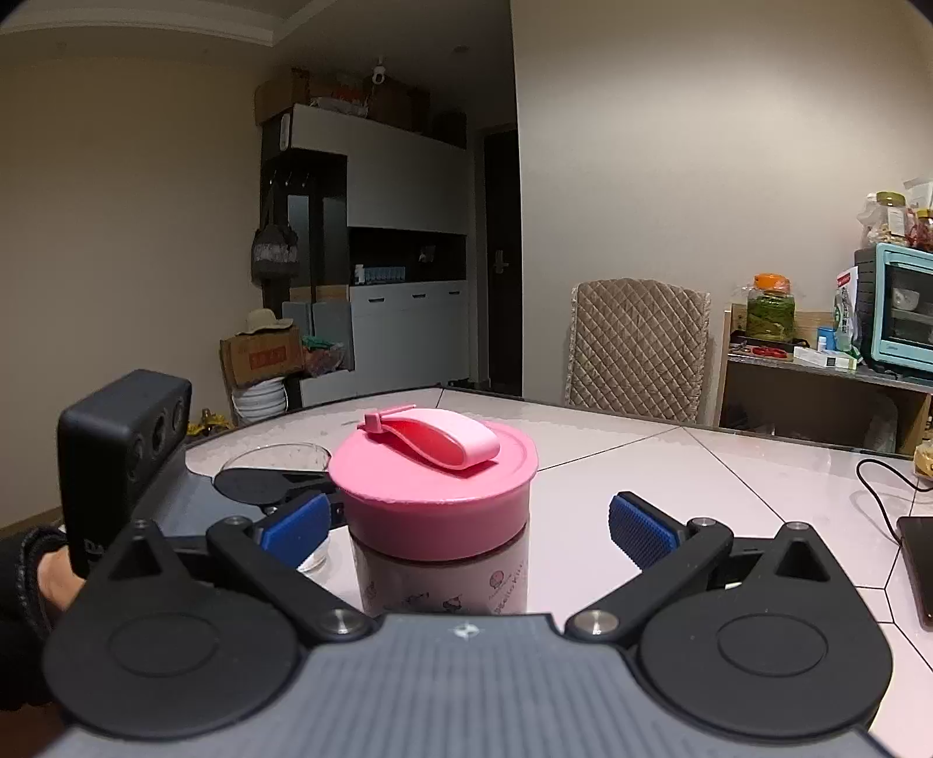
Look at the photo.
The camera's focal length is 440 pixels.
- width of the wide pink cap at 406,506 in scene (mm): 85
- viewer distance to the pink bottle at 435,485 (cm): 16.3
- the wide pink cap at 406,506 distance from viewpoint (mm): 153
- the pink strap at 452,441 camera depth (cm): 18.0
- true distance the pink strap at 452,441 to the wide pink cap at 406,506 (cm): 3.8
